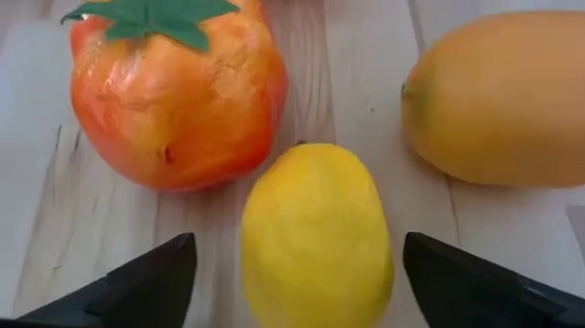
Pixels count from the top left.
**Question:** Which side of the lemon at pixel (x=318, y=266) would I tap, left or right as seen in the image, to move it closer to the orange tomato at pixel (x=178, y=106)?
A. right B. left
**Answer:** A

**Question:** If the arm carries something sideways from the orange tomato at pixel (x=178, y=106) to the lemon, which direction does it move across the picture, right or left?
A. left B. right
**Answer:** B

